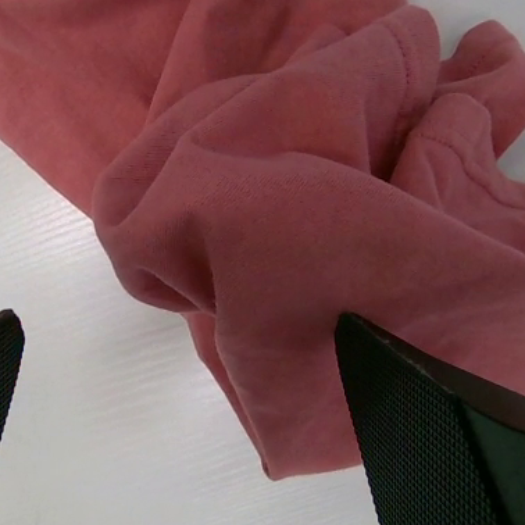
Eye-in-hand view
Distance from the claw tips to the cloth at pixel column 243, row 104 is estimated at 62mm.
